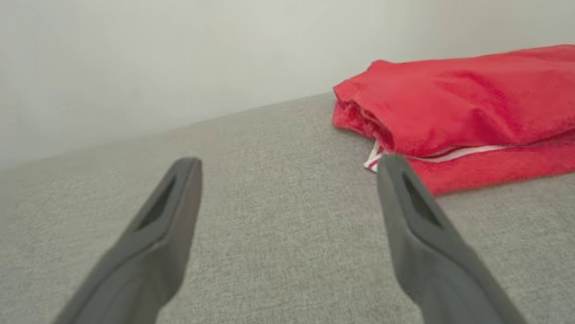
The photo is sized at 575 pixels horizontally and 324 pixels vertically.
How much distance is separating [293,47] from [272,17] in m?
0.044

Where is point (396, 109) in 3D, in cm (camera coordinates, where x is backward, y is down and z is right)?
(-27.2, -3.3, 6.8)

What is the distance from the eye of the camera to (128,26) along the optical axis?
52.8cm

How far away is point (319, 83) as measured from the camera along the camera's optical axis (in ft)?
1.891

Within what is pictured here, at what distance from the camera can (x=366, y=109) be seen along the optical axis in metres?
0.284

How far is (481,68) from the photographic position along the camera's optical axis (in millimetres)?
303

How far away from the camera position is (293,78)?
57.1 centimetres

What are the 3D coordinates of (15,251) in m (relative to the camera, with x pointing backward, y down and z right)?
(-0.288, 0.057, -0.175)

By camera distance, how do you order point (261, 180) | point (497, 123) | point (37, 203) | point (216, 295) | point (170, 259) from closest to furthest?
1. point (170, 259)
2. point (216, 295)
3. point (497, 123)
4. point (261, 180)
5. point (37, 203)

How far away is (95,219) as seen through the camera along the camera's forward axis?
30.0cm

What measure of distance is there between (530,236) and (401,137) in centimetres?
8.3

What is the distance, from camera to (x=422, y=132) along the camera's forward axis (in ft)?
0.823

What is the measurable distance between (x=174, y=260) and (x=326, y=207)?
183mm

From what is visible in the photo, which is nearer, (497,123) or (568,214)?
(568,214)

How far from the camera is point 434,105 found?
26.9 centimetres

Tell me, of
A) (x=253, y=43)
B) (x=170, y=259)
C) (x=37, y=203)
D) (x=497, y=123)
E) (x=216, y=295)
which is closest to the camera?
(x=170, y=259)

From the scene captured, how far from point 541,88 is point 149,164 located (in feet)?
0.948

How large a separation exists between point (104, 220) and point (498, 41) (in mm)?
521

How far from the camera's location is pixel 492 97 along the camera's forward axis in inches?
10.86

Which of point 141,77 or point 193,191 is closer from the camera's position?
point 193,191

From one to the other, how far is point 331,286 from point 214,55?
0.405 metres

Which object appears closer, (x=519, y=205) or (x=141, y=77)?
(x=519, y=205)

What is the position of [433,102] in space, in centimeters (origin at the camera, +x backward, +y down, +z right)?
(-27.0, -3.8, 9.1)
